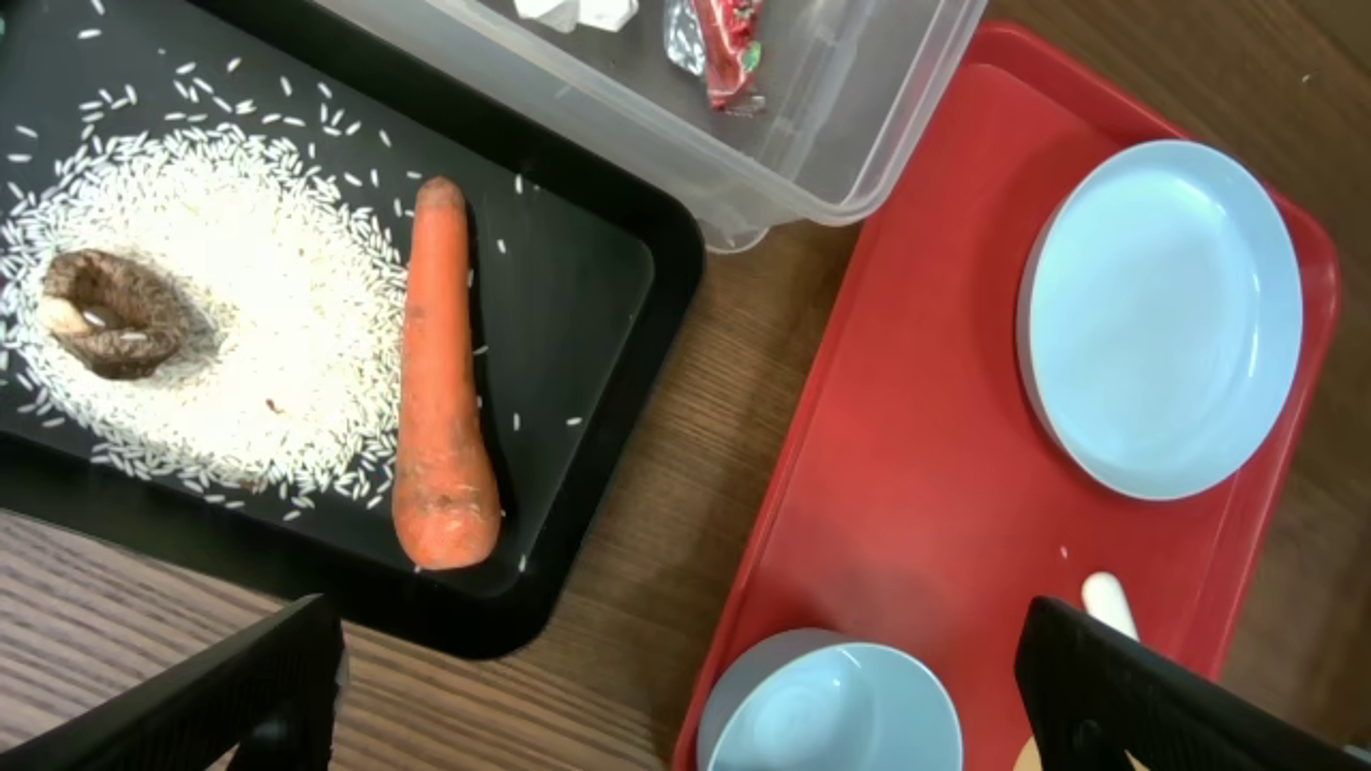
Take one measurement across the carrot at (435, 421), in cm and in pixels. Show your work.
Physical size: about 12.6 cm
Edge pixels: (413, 228), (452, 567)
Apparent size = sqrt((452 - 413)^2 + (567 - 228)^2) = 341 px
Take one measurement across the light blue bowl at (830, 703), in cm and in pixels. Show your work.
Physical size: about 10.4 cm
Edge pixels: (710, 700), (950, 700)
Apparent size = 950 - 710 = 240 px
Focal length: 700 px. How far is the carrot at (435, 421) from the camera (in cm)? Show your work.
Depth = focal length * physical size / apparent size = 700 * 12.6 / 341 = 25.9 cm
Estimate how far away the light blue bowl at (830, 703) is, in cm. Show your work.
Depth = focal length * physical size / apparent size = 700 * 10.4 / 240 = 30.3 cm
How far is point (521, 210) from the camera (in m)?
0.284
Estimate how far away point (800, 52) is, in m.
0.310
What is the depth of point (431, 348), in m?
0.253
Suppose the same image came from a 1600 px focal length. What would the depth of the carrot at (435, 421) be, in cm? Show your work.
Depth = focal length * physical size / apparent size = 1600 * 12.6 / 341 = 59.1 cm
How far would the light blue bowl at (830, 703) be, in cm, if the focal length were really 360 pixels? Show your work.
Depth = focal length * physical size / apparent size = 360 * 10.4 / 240 = 15.6 cm
